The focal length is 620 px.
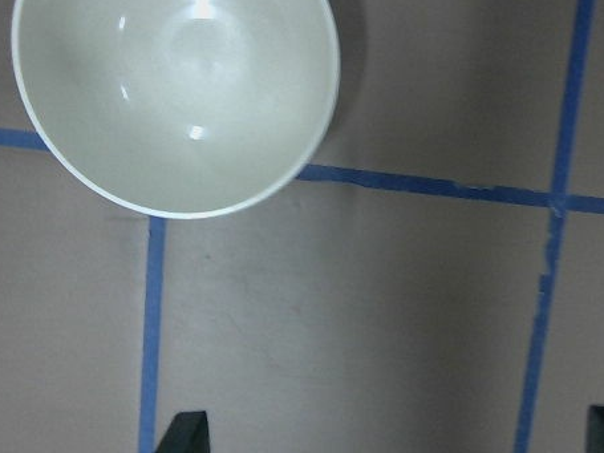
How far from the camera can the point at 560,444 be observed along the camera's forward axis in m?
0.371

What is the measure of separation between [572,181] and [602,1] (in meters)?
0.098

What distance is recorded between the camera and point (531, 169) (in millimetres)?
336

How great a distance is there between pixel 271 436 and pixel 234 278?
102 mm

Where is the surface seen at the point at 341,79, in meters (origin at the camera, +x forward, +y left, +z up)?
(0.331, -0.022, 0.080)

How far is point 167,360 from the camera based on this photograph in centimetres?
37.5

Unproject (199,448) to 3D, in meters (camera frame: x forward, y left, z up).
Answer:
(0.141, 0.023, -0.049)

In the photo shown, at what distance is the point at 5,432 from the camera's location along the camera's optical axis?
0.391 metres

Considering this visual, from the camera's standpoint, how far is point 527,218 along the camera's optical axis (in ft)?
1.125

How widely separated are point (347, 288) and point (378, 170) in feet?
0.234

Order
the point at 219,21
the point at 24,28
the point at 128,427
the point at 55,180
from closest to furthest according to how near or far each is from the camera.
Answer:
the point at 24,28
the point at 219,21
the point at 55,180
the point at 128,427

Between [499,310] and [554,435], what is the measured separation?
8.8 centimetres

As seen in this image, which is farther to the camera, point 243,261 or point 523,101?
point 243,261

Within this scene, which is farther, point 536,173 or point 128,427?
point 128,427

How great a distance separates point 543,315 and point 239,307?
17.8cm

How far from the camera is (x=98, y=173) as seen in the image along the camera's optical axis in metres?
0.309

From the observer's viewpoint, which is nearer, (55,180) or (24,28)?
(24,28)

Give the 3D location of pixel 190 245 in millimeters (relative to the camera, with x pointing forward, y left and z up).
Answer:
(359, 64, -10)

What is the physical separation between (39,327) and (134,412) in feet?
0.247

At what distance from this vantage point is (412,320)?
359 millimetres

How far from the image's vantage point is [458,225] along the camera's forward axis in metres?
0.346

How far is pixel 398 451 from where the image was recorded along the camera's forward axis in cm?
37.9

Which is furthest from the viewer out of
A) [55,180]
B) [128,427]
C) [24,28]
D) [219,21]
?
[128,427]
